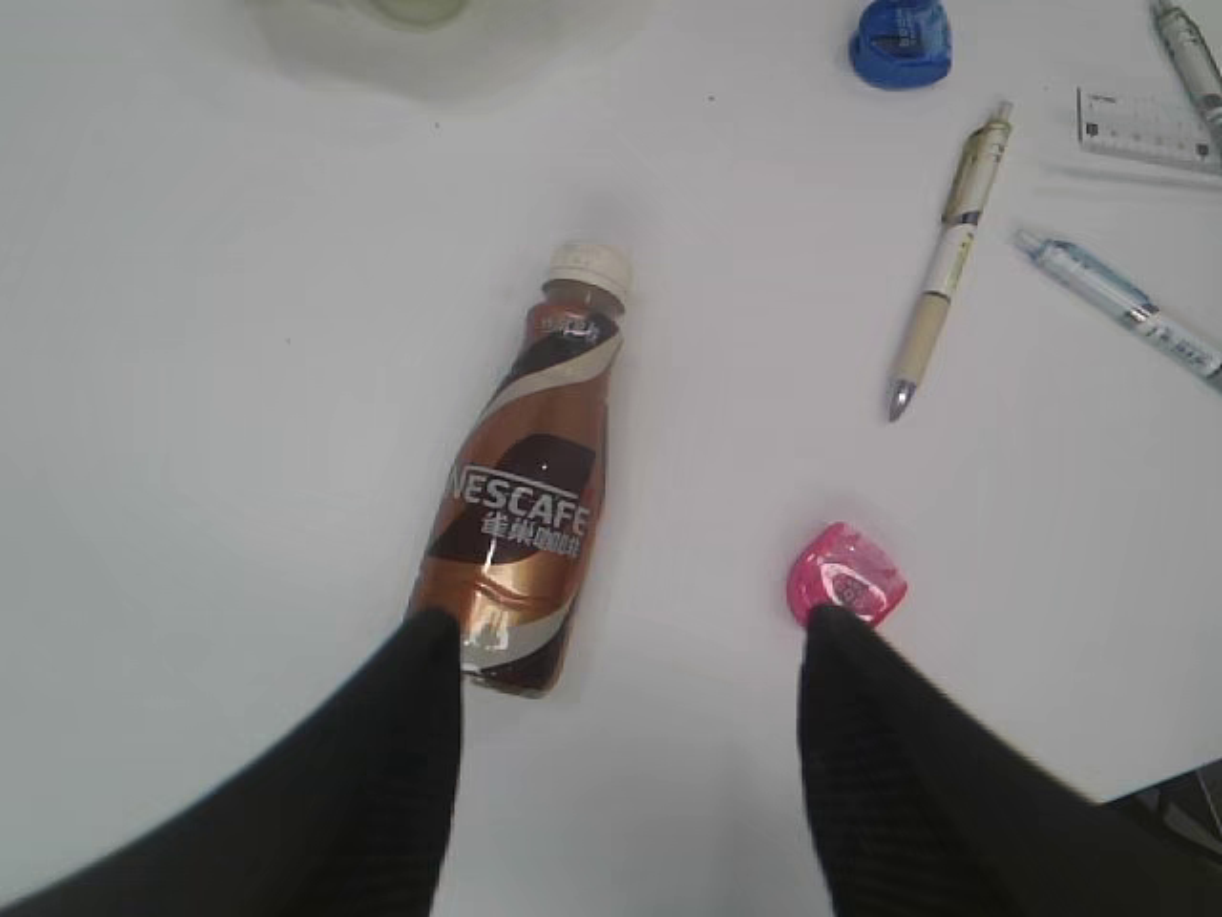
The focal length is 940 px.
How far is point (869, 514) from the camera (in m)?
0.368
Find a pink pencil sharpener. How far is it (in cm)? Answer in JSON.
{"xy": [850, 579], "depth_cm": 34.7}
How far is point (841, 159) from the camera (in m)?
0.398
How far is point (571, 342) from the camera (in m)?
0.335
